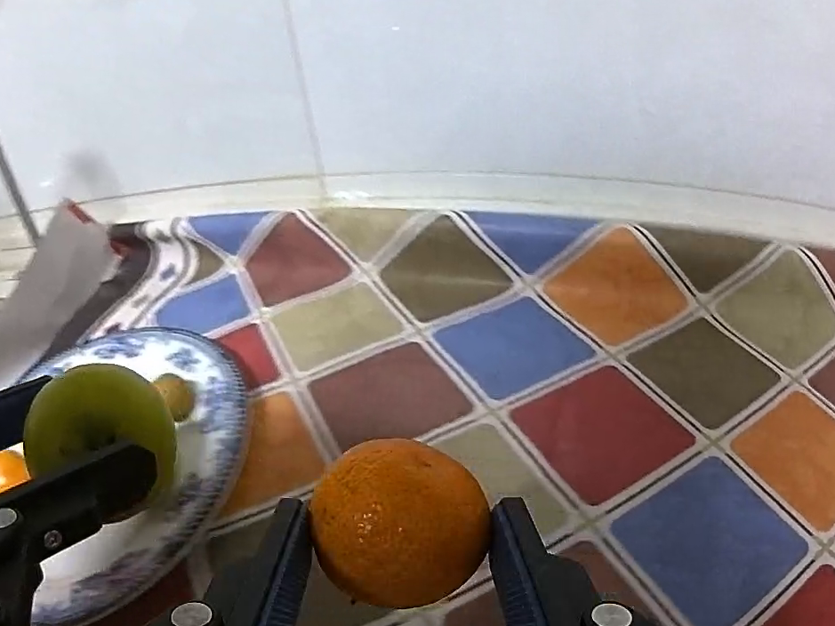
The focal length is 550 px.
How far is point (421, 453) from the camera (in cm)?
12.1
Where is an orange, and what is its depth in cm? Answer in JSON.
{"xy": [399, 513], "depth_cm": 10.8}
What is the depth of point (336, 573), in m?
0.111
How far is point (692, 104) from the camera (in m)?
0.263
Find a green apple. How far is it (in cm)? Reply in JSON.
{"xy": [88, 409], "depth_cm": 13.5}
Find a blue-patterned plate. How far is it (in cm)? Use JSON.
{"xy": [108, 569], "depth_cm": 20.7}
